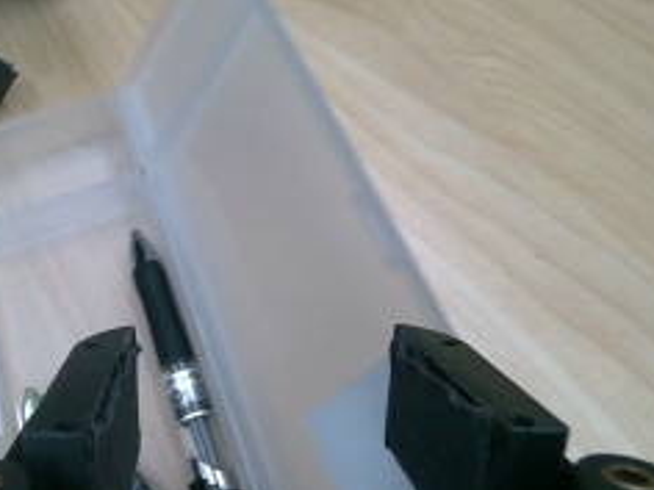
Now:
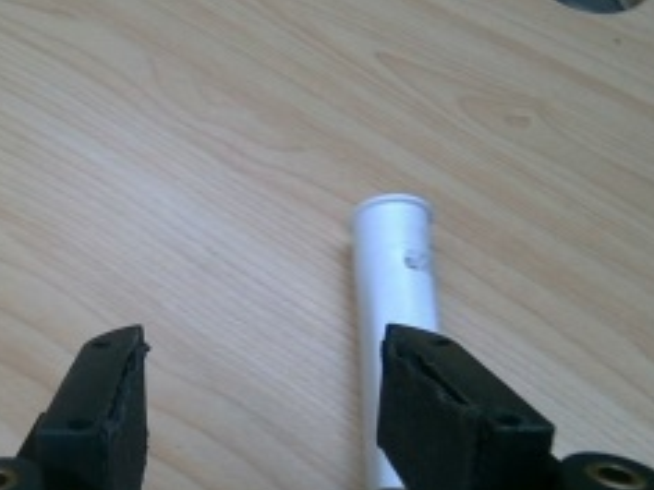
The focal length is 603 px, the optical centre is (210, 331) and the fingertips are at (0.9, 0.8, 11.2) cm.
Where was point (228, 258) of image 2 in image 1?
out of view
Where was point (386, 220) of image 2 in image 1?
out of view
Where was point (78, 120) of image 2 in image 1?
out of view
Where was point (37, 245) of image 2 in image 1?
[621, 229]
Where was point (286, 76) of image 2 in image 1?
out of view
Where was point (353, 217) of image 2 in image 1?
out of view
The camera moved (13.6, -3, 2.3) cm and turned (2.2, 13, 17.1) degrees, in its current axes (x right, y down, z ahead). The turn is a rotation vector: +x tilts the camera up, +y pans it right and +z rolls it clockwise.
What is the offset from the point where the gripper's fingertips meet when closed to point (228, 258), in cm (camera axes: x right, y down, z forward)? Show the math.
In image 1: out of view, so can't triangulate
Depth by eye ≈ 20.4 cm
Right of the camera = (x - centre x) · depth / focal length = (228 - 210) · 20.4 / 603 = 0.6 cm
Down from the camera = (y - centre y) · depth / focal length = (258 - 331) · 20.4 / 603 = -2.5 cm
From the fingertips = (right, down, depth) - fingertips = (0.6, -2.5, 20.4) - (0.9, 0.8, 11.2) = (-0.3, -3.3, 9.2) cm
Is that point where the fingertips would close? no
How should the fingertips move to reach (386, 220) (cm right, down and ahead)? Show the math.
In image 1: out of view, so can't triangulate
Depth by eye ≈ 18.1 cm
Right of the camera = (x - centre x) · depth / focal length = (386 - 210) · 18.1 / 603 = 5.3 cm
Down from the camera = (y - centre y) · depth / focal length = (220 - 331) · 18.1 / 603 = -3.3 cm
From the fingertips = (right, down, depth) - fingertips = (5.3, -3.3, 18.1) - (0.9, 0.8, 11.2) = (4.4, -4.1, 6.9) cm
Is that point where the fingertips would close? no
